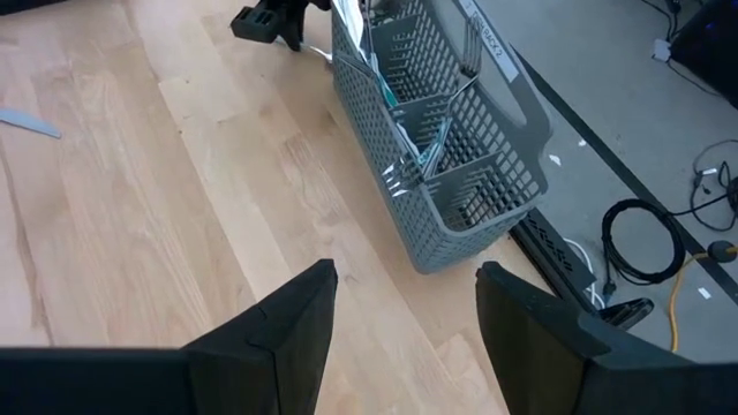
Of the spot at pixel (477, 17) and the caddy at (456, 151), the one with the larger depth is the caddy at (456, 151).
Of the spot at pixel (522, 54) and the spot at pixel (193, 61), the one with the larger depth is the spot at pixel (522, 54).
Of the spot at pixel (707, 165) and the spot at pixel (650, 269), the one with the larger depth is the spot at pixel (707, 165).
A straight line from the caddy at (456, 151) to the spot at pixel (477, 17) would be 0.13 meters long.
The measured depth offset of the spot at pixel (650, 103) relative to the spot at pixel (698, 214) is 0.25 meters.
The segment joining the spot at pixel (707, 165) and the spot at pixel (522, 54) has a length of 0.93 meters.
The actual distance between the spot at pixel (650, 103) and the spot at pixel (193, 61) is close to 1.99 meters.
